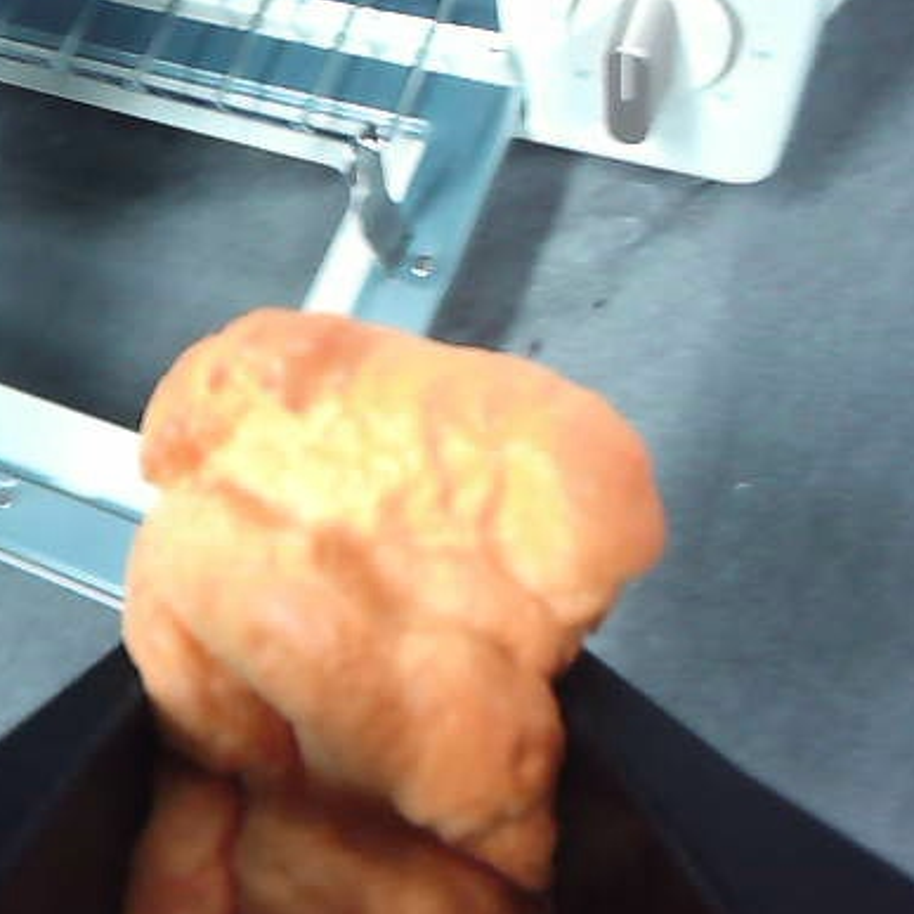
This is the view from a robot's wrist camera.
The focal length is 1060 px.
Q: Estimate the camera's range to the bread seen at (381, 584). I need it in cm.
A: 9.7 cm or so.
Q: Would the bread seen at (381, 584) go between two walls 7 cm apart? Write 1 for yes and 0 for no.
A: 1
